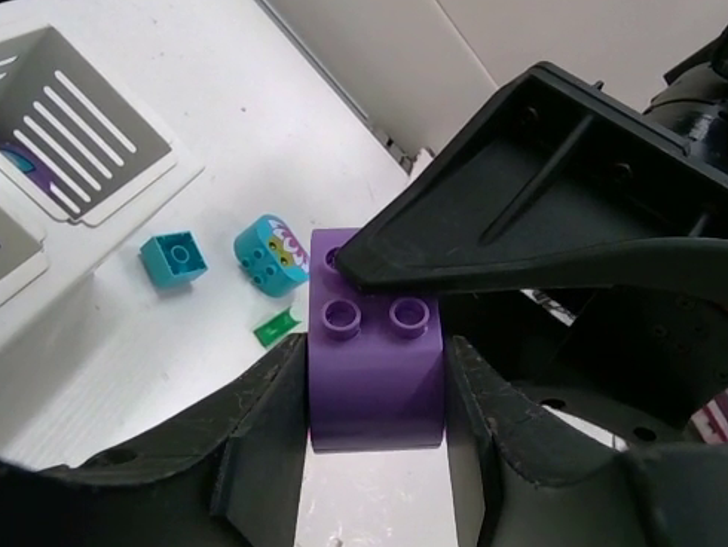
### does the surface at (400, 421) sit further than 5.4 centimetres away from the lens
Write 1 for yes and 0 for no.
1

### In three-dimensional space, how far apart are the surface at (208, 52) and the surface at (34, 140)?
29 centimetres

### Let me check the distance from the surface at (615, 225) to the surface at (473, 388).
7 centimetres

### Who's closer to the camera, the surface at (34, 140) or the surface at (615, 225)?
the surface at (615, 225)

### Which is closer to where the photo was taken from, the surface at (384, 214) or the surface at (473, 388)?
the surface at (473, 388)

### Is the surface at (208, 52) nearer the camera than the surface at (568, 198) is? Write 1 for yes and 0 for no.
0

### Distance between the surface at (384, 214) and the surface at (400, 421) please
5 centimetres

